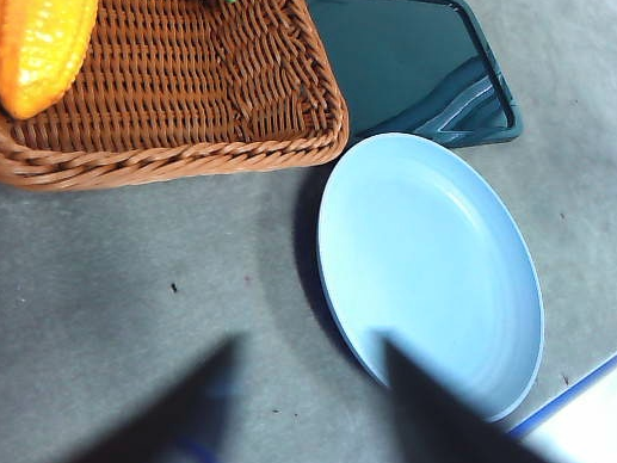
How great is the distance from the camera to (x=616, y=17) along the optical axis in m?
0.820

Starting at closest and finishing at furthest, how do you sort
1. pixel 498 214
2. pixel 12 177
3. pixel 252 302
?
1. pixel 12 177
2. pixel 252 302
3. pixel 498 214

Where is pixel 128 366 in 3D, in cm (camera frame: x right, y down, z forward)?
(-8.6, 6.4, 26.1)

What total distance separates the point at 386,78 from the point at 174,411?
404 mm

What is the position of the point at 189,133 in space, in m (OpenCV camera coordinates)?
(-0.069, -0.057, 0.312)

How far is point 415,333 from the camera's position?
365mm

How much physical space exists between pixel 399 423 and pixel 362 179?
0.297 meters

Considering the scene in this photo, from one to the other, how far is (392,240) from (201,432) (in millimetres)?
307

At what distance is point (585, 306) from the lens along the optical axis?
19.30 inches

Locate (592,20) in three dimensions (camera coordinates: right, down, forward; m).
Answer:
(0.401, -0.298, 0.759)

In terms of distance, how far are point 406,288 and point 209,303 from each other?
145mm

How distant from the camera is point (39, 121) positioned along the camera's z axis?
266 millimetres

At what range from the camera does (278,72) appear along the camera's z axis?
327mm

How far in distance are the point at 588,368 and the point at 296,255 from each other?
0.288m

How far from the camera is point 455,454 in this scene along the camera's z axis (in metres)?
0.074

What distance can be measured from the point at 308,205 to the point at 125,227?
12.1cm

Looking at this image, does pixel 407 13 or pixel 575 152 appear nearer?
pixel 407 13

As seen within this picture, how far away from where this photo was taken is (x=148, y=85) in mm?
308

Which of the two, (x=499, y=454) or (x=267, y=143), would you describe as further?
(x=267, y=143)

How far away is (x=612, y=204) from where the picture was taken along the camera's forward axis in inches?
23.13

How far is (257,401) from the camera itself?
0.290 m

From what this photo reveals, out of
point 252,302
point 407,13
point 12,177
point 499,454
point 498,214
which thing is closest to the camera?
point 499,454
